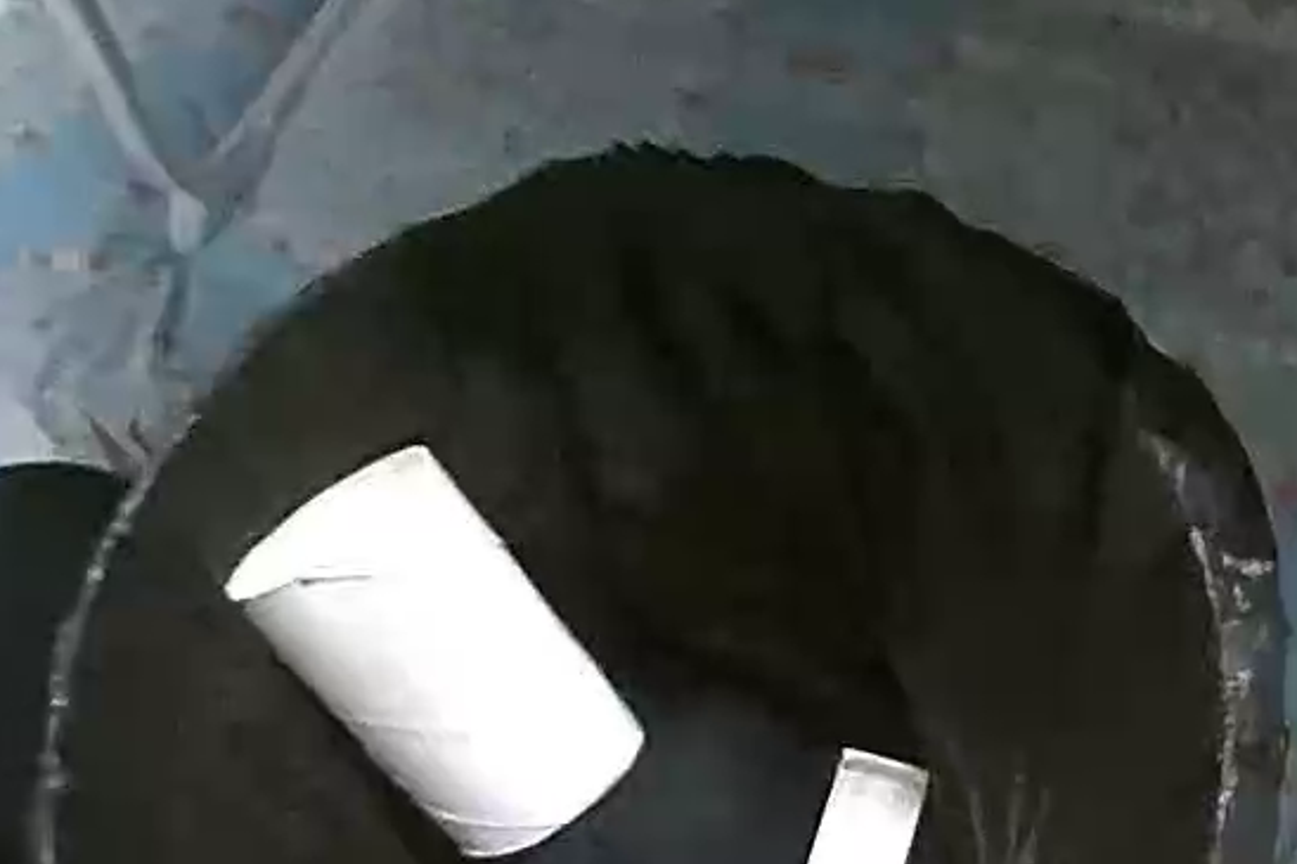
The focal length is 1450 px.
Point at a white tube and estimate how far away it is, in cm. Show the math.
Location: (391, 600)
Edge pixels: (350, 730), (533, 587)
Size in pixels = sqrt((533 - 350)**2 + (730 - 587)**2) = 232 px
True size ~ 5.3 cm
Depth = focal length * true size / size in pixels = 1450 * 5.3 / 232 = 33.1 cm
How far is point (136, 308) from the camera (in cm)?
54.7
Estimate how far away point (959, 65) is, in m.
0.454
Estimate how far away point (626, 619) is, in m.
0.348
